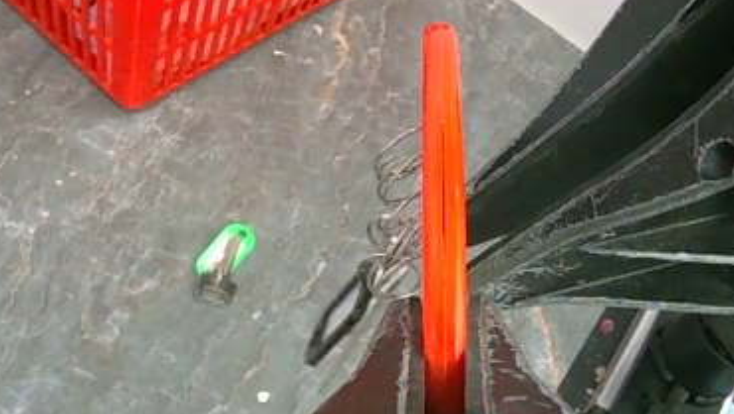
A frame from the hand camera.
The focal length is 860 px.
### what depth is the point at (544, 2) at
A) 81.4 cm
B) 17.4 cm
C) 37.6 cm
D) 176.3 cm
A) 81.4 cm

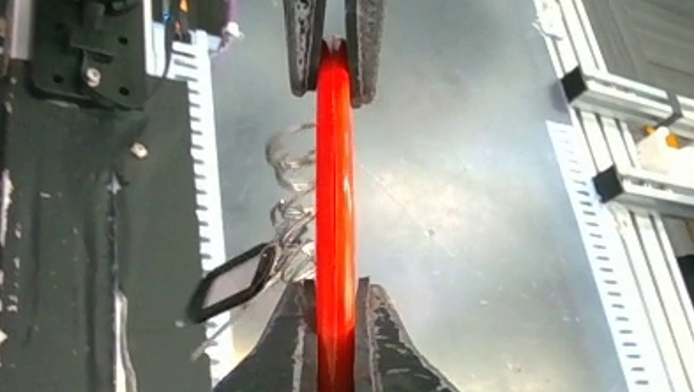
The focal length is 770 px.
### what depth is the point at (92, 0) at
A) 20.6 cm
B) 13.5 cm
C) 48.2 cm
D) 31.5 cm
C) 48.2 cm

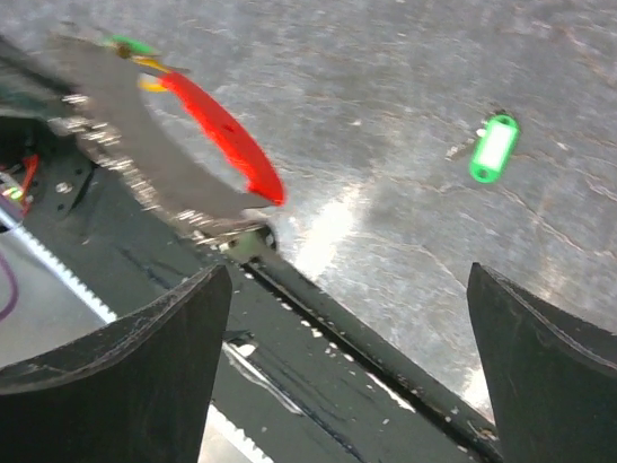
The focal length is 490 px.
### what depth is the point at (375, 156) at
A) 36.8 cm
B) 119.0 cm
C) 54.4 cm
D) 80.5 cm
A) 36.8 cm

